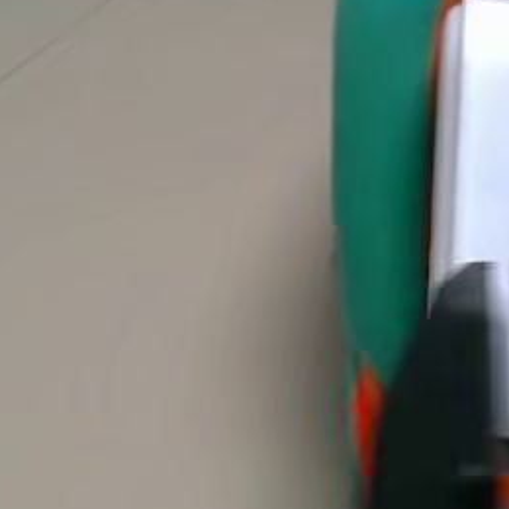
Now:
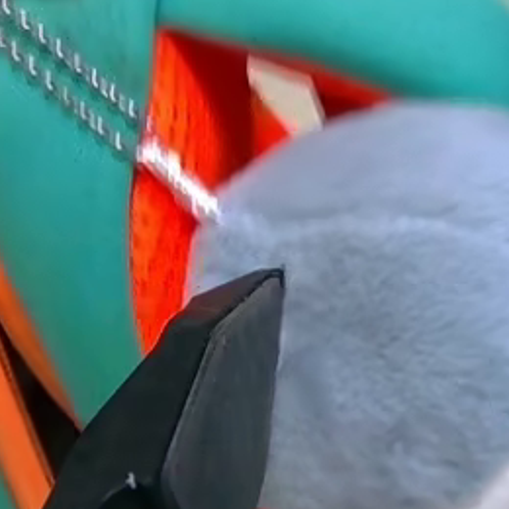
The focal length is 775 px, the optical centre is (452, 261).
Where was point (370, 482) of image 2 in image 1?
out of view
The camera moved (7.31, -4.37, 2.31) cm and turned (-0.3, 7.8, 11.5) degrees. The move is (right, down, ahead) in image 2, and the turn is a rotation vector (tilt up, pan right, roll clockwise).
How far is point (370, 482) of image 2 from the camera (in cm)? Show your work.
Same point in image 1: out of view, so can't triangulate
Depth ≈ 11.2 cm
